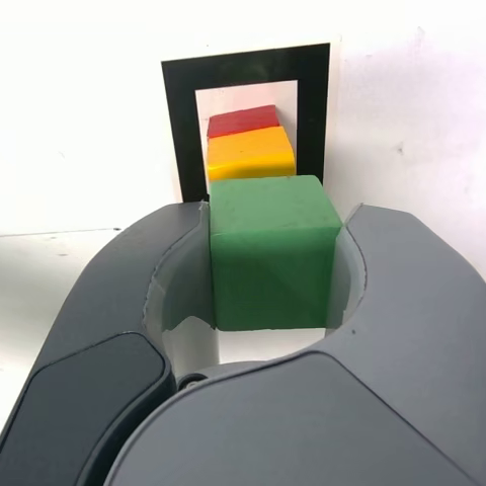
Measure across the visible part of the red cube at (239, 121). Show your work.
Actual size ≈ 4.0 cm
Edge pixels: (209, 127), (277, 114)
Apparent size = √((277 − 209)² + (127 − 114)²) = 69 px
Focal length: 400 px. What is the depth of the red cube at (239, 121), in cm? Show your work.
Depth = focal length × actual size / apparent size = 400 × 4.0 / 69 = 23.2 cm
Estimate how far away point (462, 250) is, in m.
0.294
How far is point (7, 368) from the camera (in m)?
0.390
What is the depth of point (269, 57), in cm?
22.7
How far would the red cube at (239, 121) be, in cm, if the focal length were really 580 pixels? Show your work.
Depth = focal length × actual size / apparent size = 580 × 4.0 / 69 = 33.6 cm
